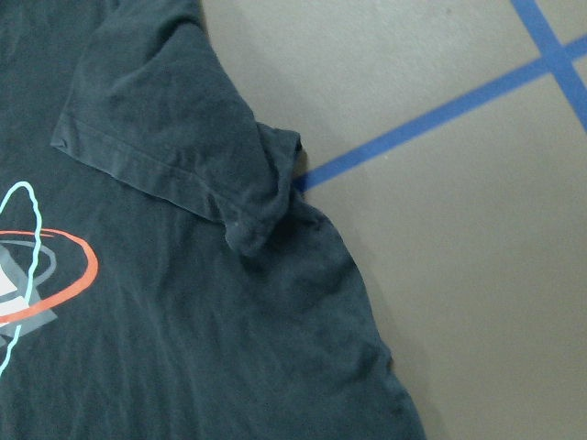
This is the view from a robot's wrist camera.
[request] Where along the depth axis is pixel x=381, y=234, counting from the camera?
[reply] In this image, the depth of pixel x=381, y=234 is roughly 23.4 cm.
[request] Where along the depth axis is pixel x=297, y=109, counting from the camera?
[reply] In this image, the depth of pixel x=297, y=109 is roughly 25.5 cm.
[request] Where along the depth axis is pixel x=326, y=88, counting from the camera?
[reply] In this image, the depth of pixel x=326, y=88 is roughly 25.1 cm.
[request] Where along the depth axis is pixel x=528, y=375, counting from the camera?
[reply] In this image, the depth of pixel x=528, y=375 is roughly 20.7 cm.
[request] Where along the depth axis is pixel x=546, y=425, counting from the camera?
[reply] In this image, the depth of pixel x=546, y=425 is roughly 20.3 cm.
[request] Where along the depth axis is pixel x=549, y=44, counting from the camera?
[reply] In this image, the depth of pixel x=549, y=44 is roughly 21.7 cm.
